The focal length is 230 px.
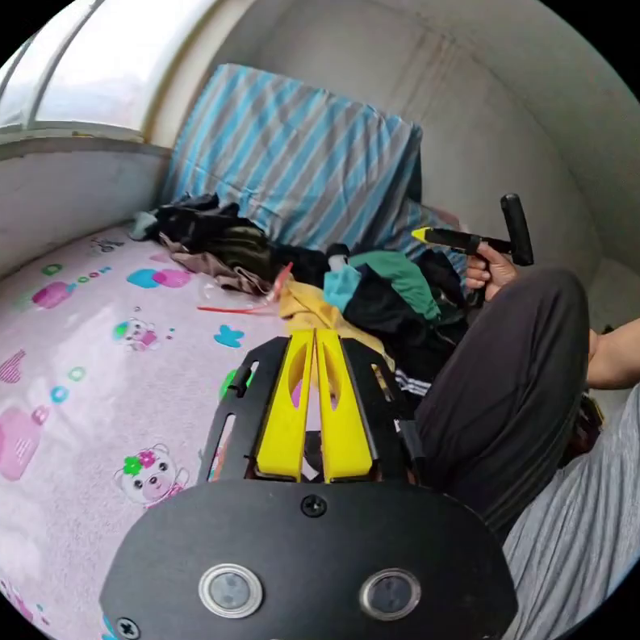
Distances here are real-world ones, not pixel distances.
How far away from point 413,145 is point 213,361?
56.22 inches

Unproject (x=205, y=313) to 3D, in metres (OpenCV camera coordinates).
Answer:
(-0.343, -0.023, 0.633)

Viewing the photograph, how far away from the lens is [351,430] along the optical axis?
0.233 feet

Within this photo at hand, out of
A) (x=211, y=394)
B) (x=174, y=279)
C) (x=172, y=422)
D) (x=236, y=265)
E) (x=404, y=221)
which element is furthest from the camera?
(x=404, y=221)

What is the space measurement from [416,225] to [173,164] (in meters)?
1.422

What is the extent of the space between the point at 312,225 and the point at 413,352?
0.788 meters

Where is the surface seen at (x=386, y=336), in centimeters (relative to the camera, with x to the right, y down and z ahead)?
(25.3, 5.9, 84.1)

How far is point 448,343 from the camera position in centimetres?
91.3

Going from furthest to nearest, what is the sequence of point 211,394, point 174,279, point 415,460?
point 174,279 > point 211,394 > point 415,460

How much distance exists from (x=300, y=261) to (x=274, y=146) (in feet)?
2.022

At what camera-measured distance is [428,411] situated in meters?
0.298

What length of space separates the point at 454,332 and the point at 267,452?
4.078 feet

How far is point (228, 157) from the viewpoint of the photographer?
3.106ft

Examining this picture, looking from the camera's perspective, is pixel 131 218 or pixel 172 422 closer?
pixel 172 422

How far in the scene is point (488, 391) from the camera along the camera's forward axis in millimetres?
210

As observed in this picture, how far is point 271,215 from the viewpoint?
1.093 metres

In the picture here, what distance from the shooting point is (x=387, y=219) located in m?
1.165

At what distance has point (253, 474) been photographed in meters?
0.058

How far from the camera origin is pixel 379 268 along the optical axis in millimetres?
1020

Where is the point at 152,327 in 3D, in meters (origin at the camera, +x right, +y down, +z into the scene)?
(-0.431, 0.013, 0.490)

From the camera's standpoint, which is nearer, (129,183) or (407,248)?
(129,183)

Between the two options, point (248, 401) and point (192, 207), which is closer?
point (248, 401)

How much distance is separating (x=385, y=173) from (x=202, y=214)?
905 millimetres
